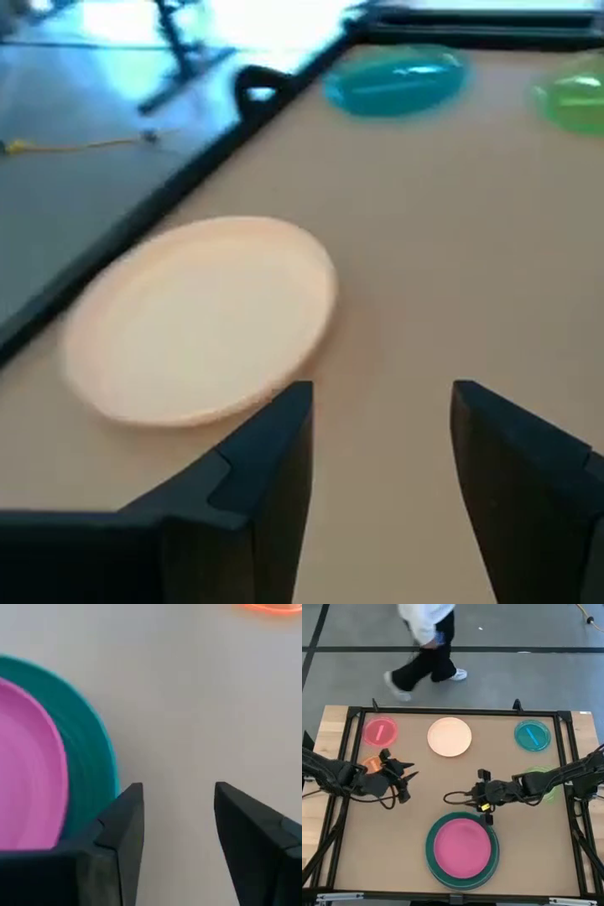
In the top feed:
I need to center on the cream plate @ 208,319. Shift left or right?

That's left.

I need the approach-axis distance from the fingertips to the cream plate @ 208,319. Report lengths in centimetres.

Estimated 25.6 centimetres.

